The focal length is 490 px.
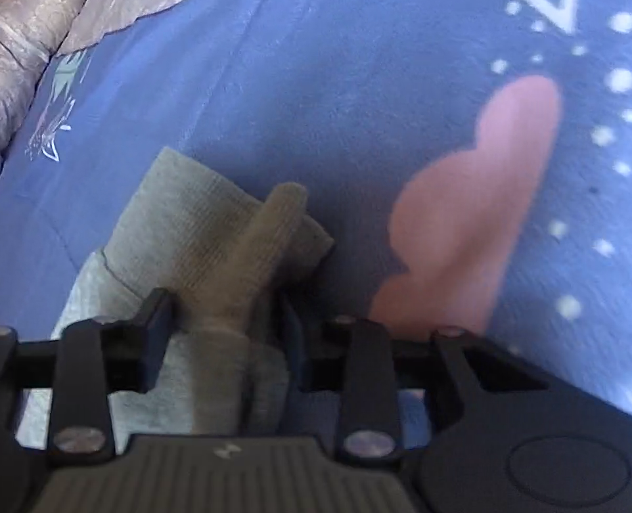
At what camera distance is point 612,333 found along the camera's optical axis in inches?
3.35

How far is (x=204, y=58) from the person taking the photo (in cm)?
25.7

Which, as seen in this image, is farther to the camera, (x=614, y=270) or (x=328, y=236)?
(x=328, y=236)

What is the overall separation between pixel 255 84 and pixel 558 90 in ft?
0.455

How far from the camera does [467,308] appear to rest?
11.3 centimetres

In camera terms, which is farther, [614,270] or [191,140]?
[191,140]

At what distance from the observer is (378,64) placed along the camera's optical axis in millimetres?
159

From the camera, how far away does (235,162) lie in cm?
20.0

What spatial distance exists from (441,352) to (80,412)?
62 millimetres

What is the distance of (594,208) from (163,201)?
11.5 cm

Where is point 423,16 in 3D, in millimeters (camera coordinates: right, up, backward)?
(39, 80, -152)

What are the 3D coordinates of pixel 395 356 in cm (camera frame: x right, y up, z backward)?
(1.6, -2.0, -9.4)

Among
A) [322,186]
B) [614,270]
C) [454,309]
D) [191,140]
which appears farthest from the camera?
[191,140]

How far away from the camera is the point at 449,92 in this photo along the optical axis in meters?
0.135

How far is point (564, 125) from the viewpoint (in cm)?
10.6

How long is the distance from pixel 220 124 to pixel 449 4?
119 millimetres

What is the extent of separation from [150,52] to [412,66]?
0.256 m

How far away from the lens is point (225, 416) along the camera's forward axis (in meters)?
0.120

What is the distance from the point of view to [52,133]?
48.0 centimetres

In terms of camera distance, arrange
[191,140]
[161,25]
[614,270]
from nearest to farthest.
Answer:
[614,270]
[191,140]
[161,25]

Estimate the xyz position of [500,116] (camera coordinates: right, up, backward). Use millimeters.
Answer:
(50, 35, -121)

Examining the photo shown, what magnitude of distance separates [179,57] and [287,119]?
0.469 feet

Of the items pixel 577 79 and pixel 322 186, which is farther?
pixel 322 186
